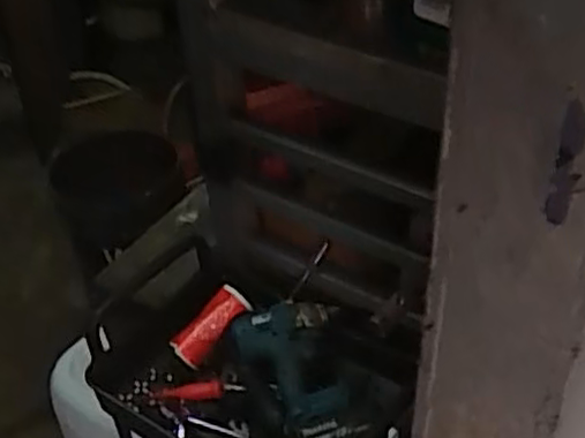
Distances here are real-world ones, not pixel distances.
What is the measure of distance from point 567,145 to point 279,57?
26.97 inches

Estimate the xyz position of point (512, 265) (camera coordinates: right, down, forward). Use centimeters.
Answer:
(7.7, 1.6, 27.3)

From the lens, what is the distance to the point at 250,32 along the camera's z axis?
35.87 inches

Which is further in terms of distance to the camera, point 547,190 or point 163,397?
point 163,397

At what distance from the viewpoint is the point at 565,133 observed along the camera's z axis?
0.772 ft

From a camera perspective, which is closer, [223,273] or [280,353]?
[280,353]

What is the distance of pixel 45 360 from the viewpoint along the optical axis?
7.025ft

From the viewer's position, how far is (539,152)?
245 mm

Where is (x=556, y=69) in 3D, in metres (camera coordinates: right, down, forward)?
(0.077, -0.043, 0.226)

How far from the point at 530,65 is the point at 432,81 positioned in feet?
1.879

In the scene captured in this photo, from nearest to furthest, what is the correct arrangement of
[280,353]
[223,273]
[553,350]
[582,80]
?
[582,80], [553,350], [280,353], [223,273]

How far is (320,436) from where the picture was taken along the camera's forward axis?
0.879m

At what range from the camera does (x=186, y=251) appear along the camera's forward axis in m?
1.156

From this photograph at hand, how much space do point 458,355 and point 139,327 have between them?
93.5cm

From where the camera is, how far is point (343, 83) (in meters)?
0.879

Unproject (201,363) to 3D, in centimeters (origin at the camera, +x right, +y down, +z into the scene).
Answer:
(-12.6, 20.0, 108.8)

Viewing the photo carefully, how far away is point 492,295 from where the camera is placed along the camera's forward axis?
0.289 metres

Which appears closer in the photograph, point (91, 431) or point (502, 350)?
point (502, 350)

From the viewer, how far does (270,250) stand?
113.3cm

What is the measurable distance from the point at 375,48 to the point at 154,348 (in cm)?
61.0

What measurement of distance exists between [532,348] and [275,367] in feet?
2.515

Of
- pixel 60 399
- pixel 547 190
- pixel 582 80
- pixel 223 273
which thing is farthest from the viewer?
pixel 60 399

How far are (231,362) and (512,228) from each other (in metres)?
0.838
